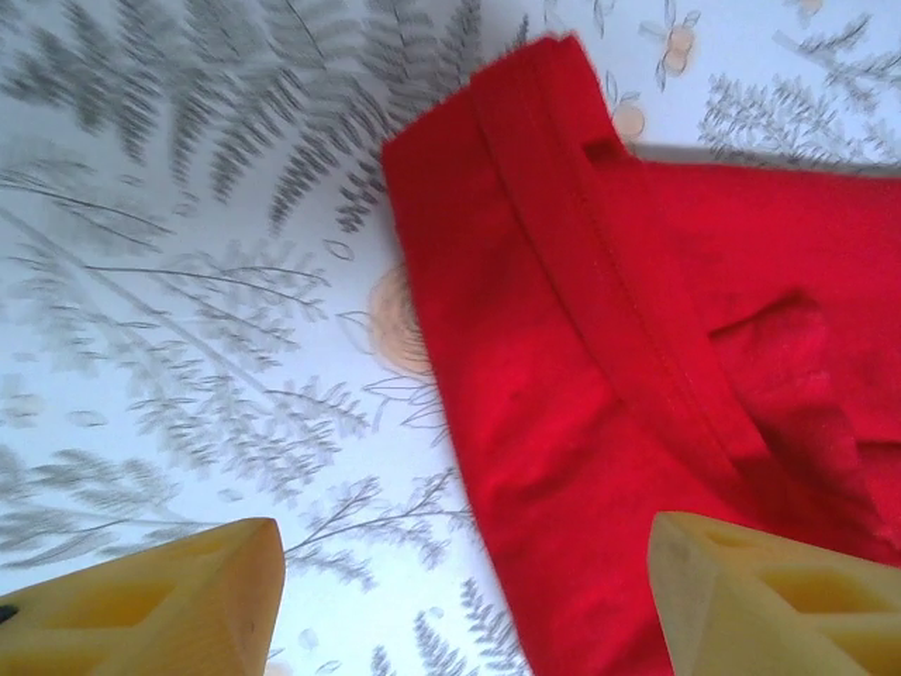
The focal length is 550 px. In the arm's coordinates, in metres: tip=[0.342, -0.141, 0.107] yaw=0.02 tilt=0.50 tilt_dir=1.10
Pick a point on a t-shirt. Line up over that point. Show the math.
T-shirt: at (590, 352)
Spot straight below the gripper: (396, 439)
Gap right in the image ≈ 0.056 m
Gap up in the image ≈ 0.028 m
Image right, in the arm's axes = (cos(yaw), sin(yaw)) = (cos(0.02), sin(0.02)) = (1.000, 0.020)
Image up, in the arm's axes = (-sin(yaw), cos(yaw)) = (-0.020, 1.000)
Move = gap right × image right + gap up × image up = 0.056 × (1.000, 0.020) + 0.028 × (-0.020, 1.000) = (0.055, 0.029) m
New position = tip + move = (0.342, -0.141) + (0.055, 0.029) = (0.397, -0.112) m
Length of the move = √(0.055² + 0.029²) = 0.062 m
Lined up to begin with (within 0.02 m)? 0.062 ≥ 0.02, so no
